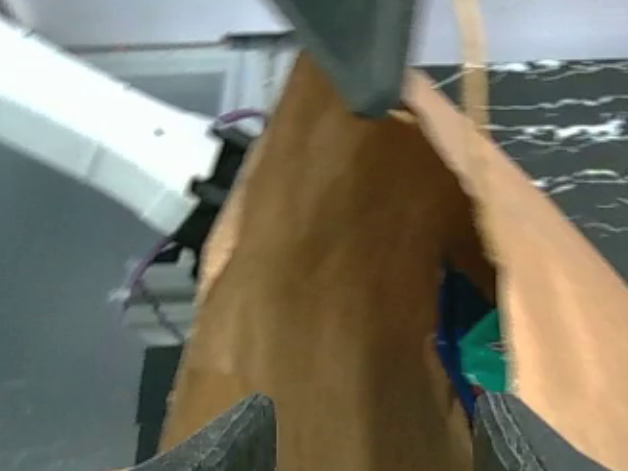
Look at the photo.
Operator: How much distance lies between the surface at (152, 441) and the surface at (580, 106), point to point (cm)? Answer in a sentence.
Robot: A straight line from the surface at (152, 441) to the surface at (580, 106) would be 47.8 cm long.
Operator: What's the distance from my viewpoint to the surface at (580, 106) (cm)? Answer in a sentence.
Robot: Judging by eye, the surface at (580, 106) is 69.9 cm from the camera.
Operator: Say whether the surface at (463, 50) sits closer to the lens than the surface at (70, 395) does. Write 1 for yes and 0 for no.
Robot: 0
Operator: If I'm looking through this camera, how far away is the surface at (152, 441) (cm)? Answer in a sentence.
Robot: The z-distance from the camera to the surface at (152, 441) is 54.2 cm.
